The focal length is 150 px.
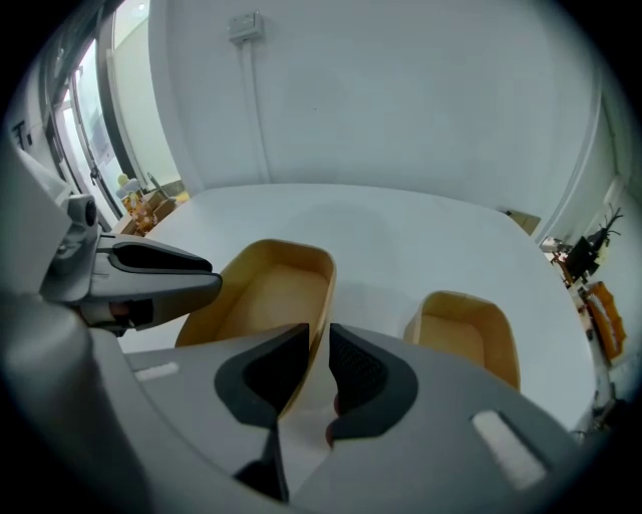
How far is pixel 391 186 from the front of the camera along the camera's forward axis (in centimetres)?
45.2

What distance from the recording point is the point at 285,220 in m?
0.299

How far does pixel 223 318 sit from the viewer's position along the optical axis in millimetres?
142

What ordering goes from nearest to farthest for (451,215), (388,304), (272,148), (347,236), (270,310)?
(270,310) → (388,304) → (347,236) → (451,215) → (272,148)

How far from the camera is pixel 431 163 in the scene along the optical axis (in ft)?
1.251

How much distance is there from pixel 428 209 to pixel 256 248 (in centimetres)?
38.0

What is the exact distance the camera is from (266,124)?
350 mm

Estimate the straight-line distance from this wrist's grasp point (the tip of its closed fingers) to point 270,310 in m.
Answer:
0.067

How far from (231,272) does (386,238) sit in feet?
0.783

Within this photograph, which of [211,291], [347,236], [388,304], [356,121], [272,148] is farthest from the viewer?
[272,148]

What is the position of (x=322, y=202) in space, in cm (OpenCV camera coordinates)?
(0.0, -11.6, 34.2)

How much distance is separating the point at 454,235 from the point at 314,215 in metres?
0.294

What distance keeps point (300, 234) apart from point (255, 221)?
0.379 feet

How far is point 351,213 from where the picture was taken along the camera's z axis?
1.002 ft

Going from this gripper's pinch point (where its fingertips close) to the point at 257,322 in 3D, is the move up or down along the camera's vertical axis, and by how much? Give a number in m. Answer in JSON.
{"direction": "down", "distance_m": 0.022}

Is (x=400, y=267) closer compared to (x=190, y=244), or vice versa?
(x=400, y=267)

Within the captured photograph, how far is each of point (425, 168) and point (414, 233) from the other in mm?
318

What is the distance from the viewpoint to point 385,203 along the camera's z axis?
0.333m

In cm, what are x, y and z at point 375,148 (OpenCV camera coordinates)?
(15.7, -30.6, 38.1)

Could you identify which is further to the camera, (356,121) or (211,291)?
(356,121)

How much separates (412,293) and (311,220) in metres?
0.217

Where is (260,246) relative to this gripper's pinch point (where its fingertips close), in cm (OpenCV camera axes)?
(-6.6, -6.0, 6.4)

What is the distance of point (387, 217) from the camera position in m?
0.293

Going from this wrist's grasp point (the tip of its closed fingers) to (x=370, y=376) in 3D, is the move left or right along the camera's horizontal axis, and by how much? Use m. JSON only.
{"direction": "right", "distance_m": 0.030}

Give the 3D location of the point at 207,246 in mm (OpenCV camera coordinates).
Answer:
(-231, -11, 261)

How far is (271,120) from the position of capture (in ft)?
1.123

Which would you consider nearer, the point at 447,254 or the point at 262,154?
the point at 447,254
